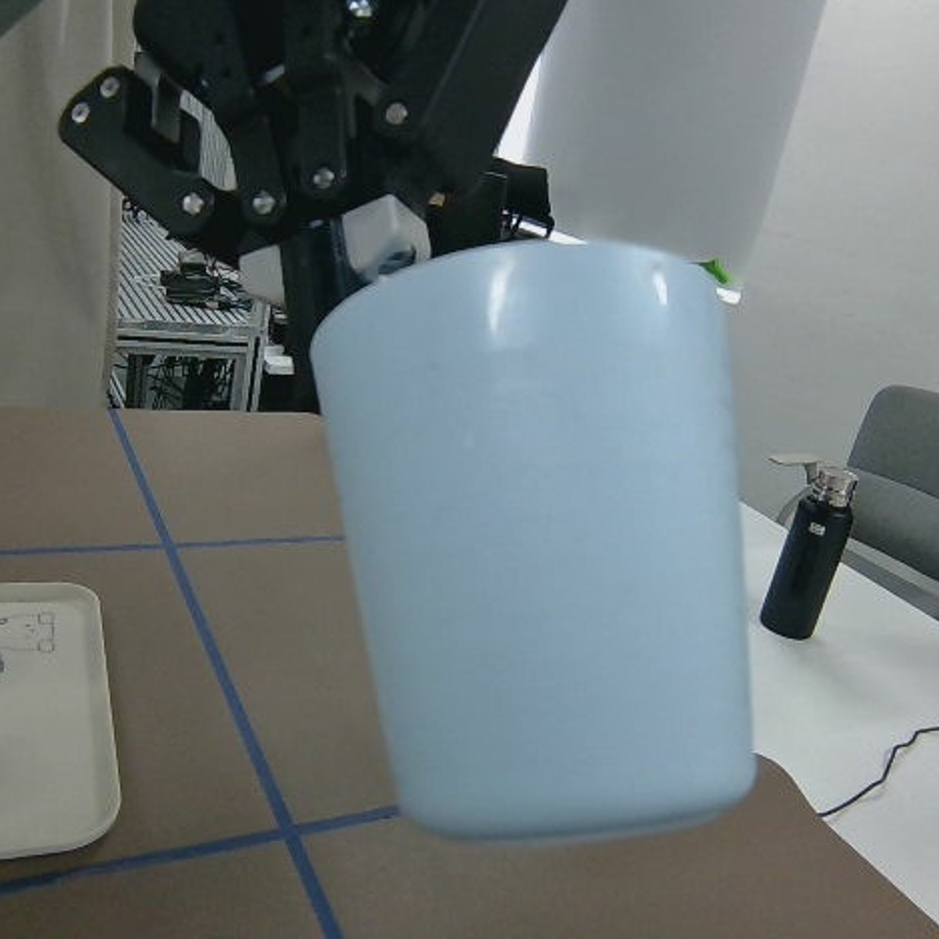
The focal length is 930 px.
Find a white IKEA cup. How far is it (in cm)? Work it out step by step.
Position in the image: (525, 397)
Opposite edges: (509, 245), (568, 837)
Apparent span = sqrt((568 - 509)**2 + (837 - 245)**2) = 595 px
Physical span ~ 11.9 cm
Distance from the camera = focal length * physical span / apparent span = 930 * 11.9 / 595 = 18.6 cm
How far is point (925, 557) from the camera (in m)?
2.301
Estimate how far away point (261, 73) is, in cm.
24.1
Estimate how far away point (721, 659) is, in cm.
19.4
